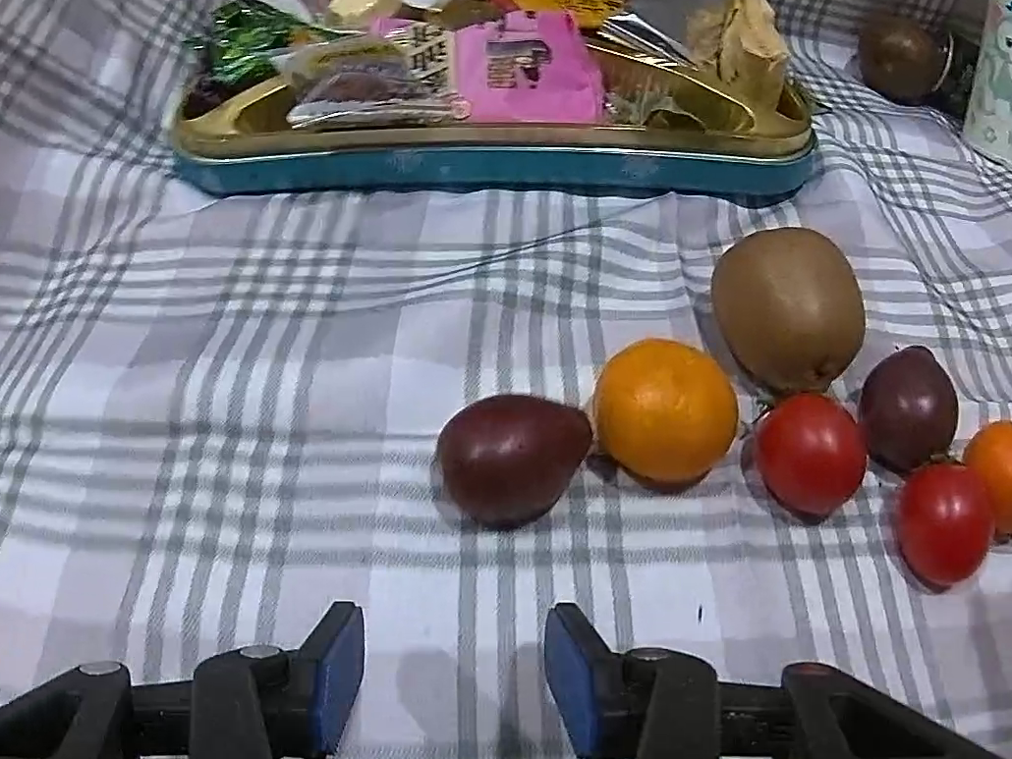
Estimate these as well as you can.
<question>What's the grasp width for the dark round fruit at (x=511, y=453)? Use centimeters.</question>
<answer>About 3.6 cm.</answer>
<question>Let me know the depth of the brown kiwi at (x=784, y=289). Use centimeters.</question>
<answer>About 21.8 cm.</answer>
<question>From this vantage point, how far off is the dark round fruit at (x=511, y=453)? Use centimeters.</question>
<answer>About 19.5 cm.</answer>
